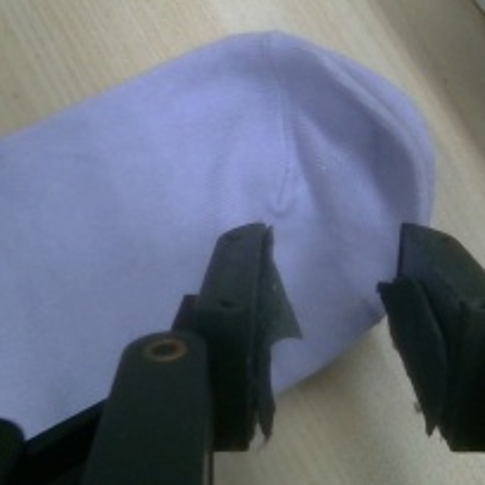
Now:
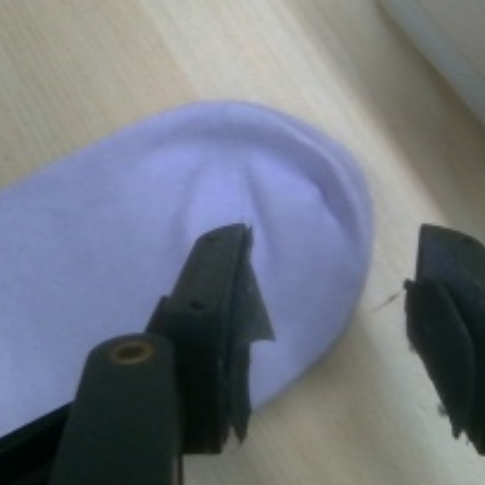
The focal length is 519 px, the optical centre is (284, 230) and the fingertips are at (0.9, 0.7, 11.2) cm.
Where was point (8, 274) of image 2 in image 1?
[24, 224]
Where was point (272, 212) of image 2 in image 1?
[320, 167]
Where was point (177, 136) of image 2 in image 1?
[214, 75]
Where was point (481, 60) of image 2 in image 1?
out of view
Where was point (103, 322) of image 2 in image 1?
[132, 279]
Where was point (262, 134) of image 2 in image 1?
[311, 76]
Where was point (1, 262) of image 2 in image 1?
[16, 210]
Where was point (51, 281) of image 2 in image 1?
[72, 233]
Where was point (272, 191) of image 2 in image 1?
[320, 142]
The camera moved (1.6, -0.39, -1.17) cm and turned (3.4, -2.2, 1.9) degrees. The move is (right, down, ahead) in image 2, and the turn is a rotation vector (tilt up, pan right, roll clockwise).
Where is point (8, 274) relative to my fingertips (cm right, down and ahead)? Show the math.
Match in image 1: (24, 224)
Lens distortion: small
Without the rotation = (24, 224) rotated by (-3.4, 2.2, -1.9) degrees = (49, 263)
Disparity in x = 49 − 8 = 41 px
Pixels from centre = 49 − 284 = -235 px
Depth = (focal length × move right − pixels from centre × move ahead) ÷ disparity = (519 × 1.6 − (-235) × (-1.17)) ÷ 41 = (830.4 − 274.95) ÷ 41 = 555.45 ÷ 41 = 13.5 cm
Right of the camera = (x − centre x) × depth ÷ focal length = (8 − 284) × 13.5 ÷ 519 = -7.2 cm
Down from the camera = (y − centre y) × depth ÷ focal length = (274 − 230) × 13.5 ÷ 519 = 1.1 cm
From the fingertips = (right, down, depth) − fingertips = (-7.2, 1.1, 13.5) − (0.9, 0.7, 11.2) = (-8.1, 0.4, 2.3) cm
Between the fingers? no
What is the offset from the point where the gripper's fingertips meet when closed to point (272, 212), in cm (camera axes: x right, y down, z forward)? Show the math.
Match in image 1: (320, 167)
Lens distortion: small
Without the rotation = (320, 167) rotated by (-3.4, 2.2, -1.9) degrees = (338, 196)
Disparity in x = 338 − 272 = 66 px
Pixels from centre = 338 − 284 = 54 px
Depth = (focal length × move right − pixels from centre × move ahead) ÷ disparity = (519 × 1.6 − 54 × (-1.17)) ÷ 66 = (830.4 − (-63.18)) ÷ 66 = 893.58 ÷ 66 = 13.5 cm
Right of the camera = (x − centre x) × depth ÷ focal length = (272 − 284) × 13.5 ÷ 519 = -0.3 cm
Down from the camera = (y − centre y) × depth ÷ focal length = (212 − 230) × 13.5 ÷ 519 = -0.5 cm
From the fingertips = (right, down, depth) − fingertips = (-0.3, -0.5, 13.5) − (0.9, 0.7, 11.2) = (-1.2, -1.2, 2.3) cm
Between the fingers? no
